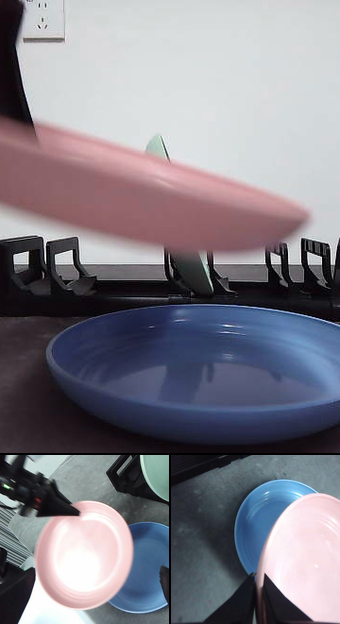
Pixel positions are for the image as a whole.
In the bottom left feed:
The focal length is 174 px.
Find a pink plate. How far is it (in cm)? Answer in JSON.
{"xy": [83, 554], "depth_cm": 33.7}
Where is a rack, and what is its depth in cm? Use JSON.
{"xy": [126, 473], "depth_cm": 48.7}
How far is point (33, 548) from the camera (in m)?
0.622
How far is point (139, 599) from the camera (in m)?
0.337
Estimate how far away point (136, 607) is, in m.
0.326
